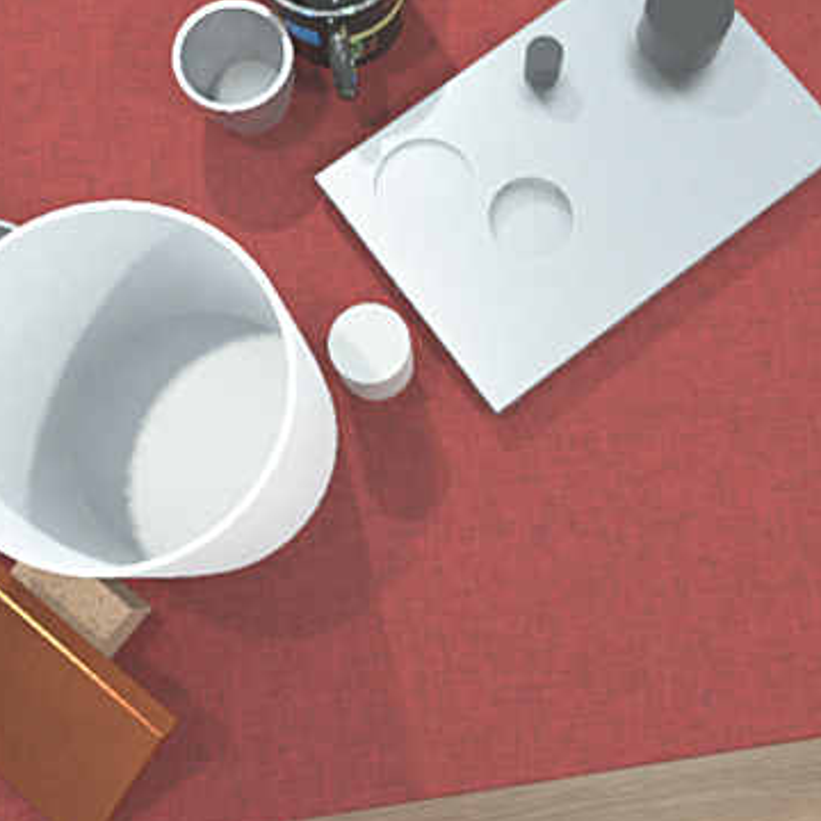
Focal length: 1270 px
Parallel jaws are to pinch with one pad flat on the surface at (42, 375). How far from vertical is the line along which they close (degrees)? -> 89 deg
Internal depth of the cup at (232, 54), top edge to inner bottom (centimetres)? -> 4.9 centimetres
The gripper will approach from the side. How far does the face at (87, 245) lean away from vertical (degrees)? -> 0 deg
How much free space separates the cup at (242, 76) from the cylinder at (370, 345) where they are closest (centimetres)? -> 10.6 centimetres
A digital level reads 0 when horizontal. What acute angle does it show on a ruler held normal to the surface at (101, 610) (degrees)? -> 90 deg
